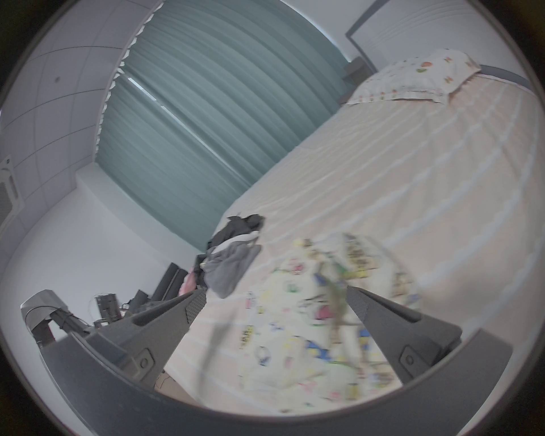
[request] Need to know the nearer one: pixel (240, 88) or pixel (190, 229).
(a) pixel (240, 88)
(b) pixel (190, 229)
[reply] a
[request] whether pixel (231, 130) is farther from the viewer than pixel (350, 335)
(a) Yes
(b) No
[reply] a
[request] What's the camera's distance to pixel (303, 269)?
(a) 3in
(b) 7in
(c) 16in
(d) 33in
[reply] b
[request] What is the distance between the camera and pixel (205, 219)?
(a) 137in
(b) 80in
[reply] b
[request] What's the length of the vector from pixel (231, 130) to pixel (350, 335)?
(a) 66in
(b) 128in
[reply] a
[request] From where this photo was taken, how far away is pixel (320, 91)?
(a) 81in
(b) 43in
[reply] b
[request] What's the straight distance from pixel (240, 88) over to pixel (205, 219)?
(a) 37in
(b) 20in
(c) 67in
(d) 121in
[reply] c
